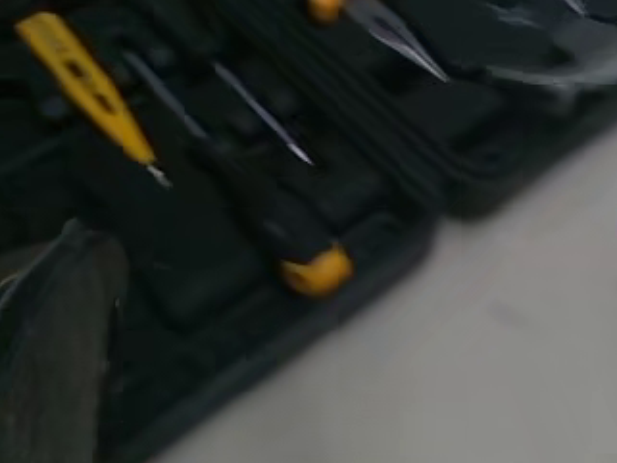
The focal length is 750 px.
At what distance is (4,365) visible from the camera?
6.6 cm

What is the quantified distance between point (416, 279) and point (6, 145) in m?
0.183

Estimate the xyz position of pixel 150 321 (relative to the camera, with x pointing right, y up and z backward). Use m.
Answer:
(-0.056, -0.032, -0.275)

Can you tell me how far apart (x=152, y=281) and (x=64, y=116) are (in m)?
0.098

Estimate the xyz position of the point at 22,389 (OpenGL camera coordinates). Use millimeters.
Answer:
(-25, -14, -69)

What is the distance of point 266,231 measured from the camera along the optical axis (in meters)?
0.279

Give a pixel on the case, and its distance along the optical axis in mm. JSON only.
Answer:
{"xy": [264, 120], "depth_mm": 318}

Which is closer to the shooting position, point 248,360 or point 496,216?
point 248,360

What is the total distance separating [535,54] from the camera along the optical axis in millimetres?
327

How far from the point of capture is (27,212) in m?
0.306

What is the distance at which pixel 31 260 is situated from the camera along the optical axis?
0.266ft

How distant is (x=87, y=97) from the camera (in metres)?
0.327

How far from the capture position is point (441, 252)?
301 millimetres

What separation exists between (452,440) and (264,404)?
6.6cm

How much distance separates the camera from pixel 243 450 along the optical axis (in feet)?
0.860

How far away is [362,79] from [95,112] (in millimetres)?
115

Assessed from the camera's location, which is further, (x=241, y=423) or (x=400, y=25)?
(x=400, y=25)
